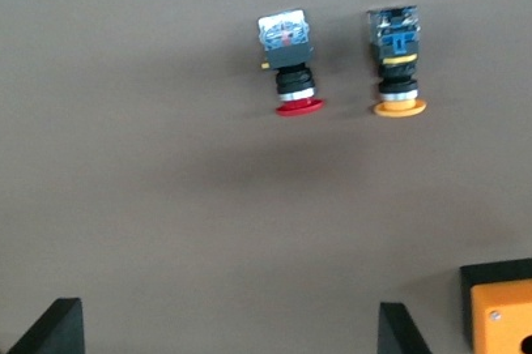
Prompt: The red-capped button at (293,63) left of the jaws? (yes/no)
Response: no

Prompt: If the red-capped button at (293,63) is your reference, is the orange box at (519,318) up or down in this image?
Response: down

Prompt: Is the yellow-capped button at (396,60) located left or right of the gripper in the camera view?
Response: right

Prompt: To get to the red-capped button at (293,63) in this view, which way must the orange box at (519,318) slide, left or right?
Response: left

Prompt: Up or down in the image: which way must the yellow-capped button at (396,60) move to reach the orange box at (519,318)?
Response: down

